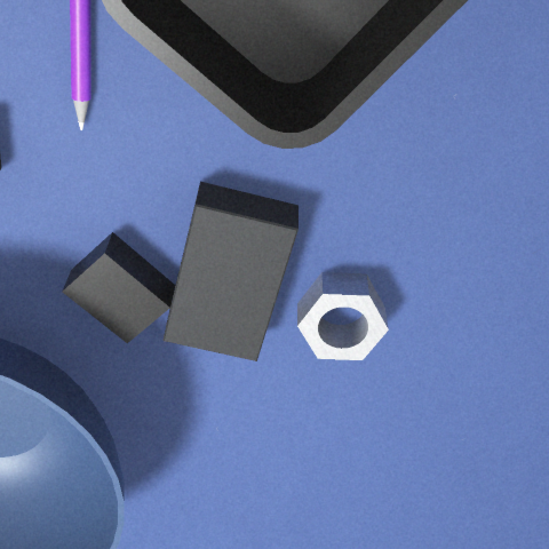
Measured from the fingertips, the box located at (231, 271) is 12.9 inches away.
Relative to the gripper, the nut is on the right.
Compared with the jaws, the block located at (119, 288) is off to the left.
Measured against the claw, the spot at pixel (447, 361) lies right.
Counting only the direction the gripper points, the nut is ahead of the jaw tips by 12.0 inches.
